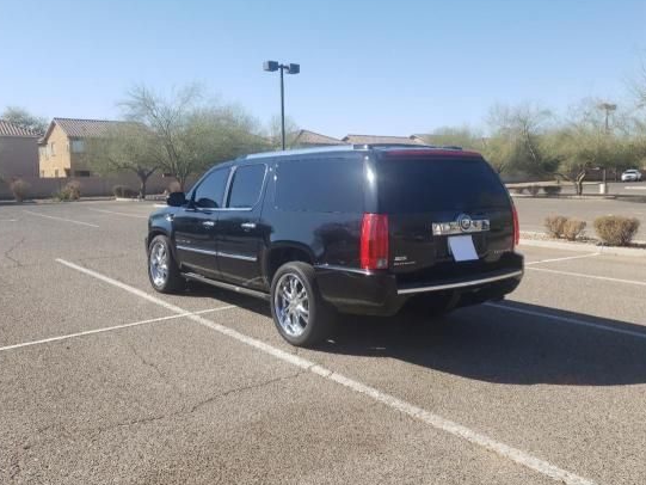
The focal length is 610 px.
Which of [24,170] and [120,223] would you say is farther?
[24,170]

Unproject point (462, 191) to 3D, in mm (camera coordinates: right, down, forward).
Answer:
(1221, -444, 5290)

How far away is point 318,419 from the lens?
13.1ft

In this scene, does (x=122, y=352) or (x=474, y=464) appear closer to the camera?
(x=474, y=464)

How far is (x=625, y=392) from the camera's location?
14.2ft

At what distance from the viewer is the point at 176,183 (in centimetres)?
4943

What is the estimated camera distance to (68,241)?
15.2 m

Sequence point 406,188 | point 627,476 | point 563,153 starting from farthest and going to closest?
1. point 563,153
2. point 406,188
3. point 627,476

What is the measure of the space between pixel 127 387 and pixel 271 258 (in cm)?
184

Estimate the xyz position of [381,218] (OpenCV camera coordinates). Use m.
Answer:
(0.46, -0.19, 4.76)

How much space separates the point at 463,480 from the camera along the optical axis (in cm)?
317

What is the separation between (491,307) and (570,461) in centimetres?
382

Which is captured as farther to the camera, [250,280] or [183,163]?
[183,163]

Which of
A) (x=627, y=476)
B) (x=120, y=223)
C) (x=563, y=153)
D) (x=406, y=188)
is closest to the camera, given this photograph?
(x=627, y=476)

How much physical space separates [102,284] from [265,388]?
17.2ft

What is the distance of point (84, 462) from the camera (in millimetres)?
3468

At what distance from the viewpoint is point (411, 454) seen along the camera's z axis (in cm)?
347

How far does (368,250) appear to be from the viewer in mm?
4753

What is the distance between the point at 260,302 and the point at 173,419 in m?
3.53

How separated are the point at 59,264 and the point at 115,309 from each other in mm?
4520

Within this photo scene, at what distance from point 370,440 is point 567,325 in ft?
11.2

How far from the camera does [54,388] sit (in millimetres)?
4668

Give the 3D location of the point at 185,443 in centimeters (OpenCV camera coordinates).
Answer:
(-82, 121, 368)
